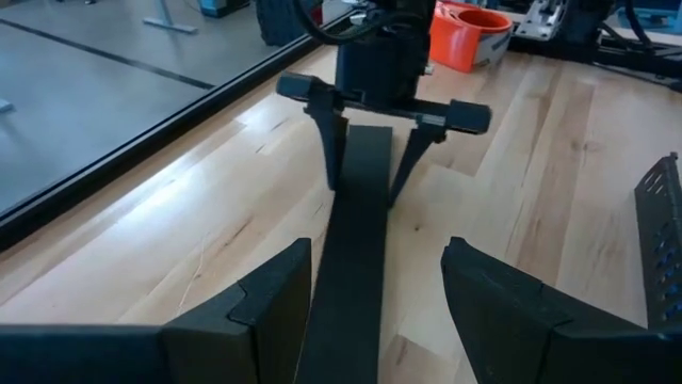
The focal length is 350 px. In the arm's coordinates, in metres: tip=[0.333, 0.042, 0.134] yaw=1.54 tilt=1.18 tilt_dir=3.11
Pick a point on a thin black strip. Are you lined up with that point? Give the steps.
Thin black strip: pixel (38, 209)
Going straight down, the gripper lands: below the picture
Offset right in the picture ≈ -0.291 m
Offset up in the picture ≈ 0.153 m
Picture right, in the arm's axes = (cos(yaw), sin(yaw)) = (cos(1.54), sin(1.54)) = (0.031, 1.000)
Picture up, in the arm's axes = (-sin(yaw), cos(yaw)) = (-1.000, 0.031)
Move = offset right × picture right + offset up × picture up = -0.291 × (0.031, 1.000) + 0.153 × (-1.000, 0.031) = (-0.162, -0.286) m
Target = tip + move = (0.333, 0.042) + (-0.162, -0.286) = (0.171, -0.244) m
Distance to move = √((-0.162)² + (-0.286)²) = 0.329 m
Lined up (within 0.02 m)? 0.329 ≥ 0.02, so no
